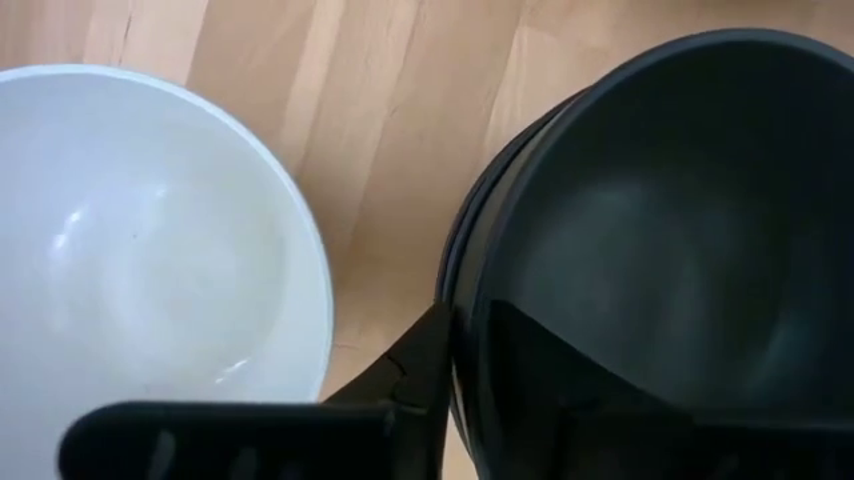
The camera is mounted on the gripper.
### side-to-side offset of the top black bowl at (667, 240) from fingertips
The left/right gap between the gripper fingers and the top black bowl at (667, 240) measures 7.2 centimetres right.

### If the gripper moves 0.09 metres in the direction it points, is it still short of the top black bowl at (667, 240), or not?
no

